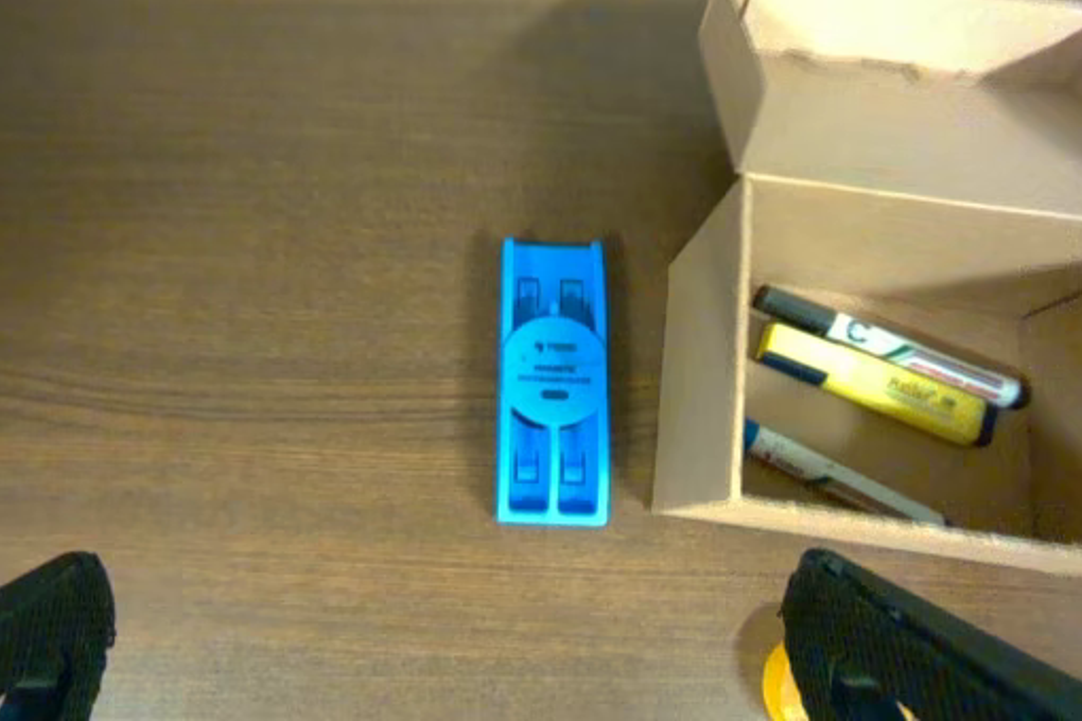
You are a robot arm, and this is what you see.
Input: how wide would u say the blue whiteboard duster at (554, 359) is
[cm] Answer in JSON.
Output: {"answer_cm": 5.3}
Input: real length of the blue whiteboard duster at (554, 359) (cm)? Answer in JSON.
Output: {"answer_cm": 14.7}
